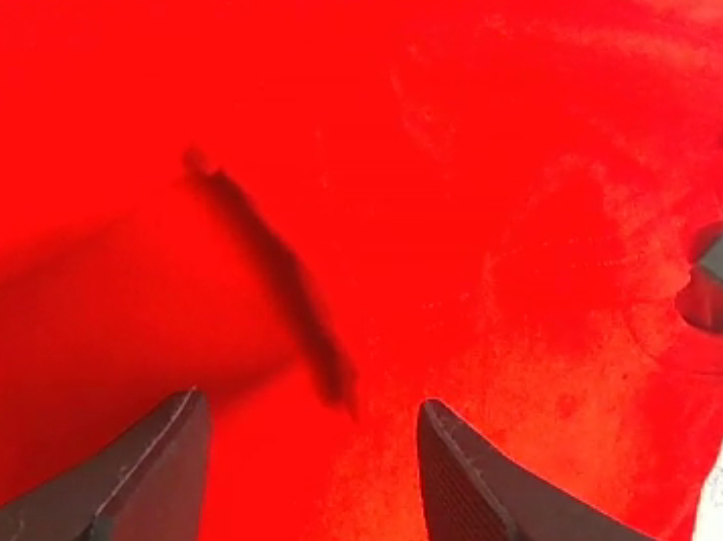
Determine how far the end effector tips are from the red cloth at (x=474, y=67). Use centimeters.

I'd put it at 7.6 centimetres.

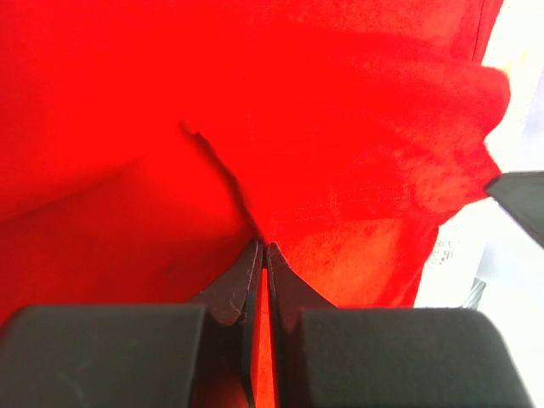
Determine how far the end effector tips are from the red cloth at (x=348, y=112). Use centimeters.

I'd put it at 7.3 centimetres.

